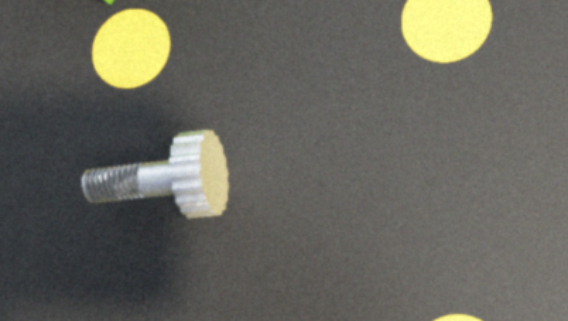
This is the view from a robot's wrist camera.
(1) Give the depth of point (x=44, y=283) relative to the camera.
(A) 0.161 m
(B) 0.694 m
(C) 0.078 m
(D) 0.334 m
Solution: (A)
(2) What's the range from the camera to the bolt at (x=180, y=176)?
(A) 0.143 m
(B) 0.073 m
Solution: (A)
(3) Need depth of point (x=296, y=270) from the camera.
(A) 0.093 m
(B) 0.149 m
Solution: (B)
